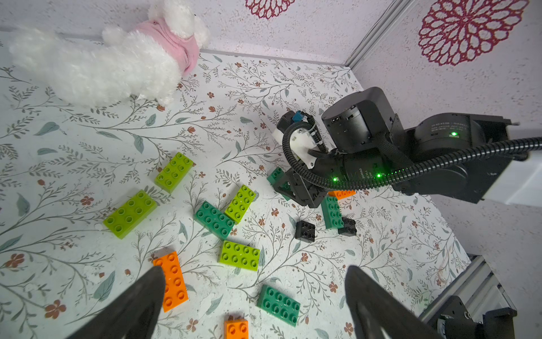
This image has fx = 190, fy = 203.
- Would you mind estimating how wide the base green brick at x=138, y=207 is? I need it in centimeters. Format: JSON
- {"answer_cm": 3.5}
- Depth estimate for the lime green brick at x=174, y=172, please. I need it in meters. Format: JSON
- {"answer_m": 0.325}
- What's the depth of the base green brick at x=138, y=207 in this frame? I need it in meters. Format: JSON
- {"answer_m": 0.284}
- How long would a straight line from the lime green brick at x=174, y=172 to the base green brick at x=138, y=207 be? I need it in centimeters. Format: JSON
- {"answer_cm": 7.3}
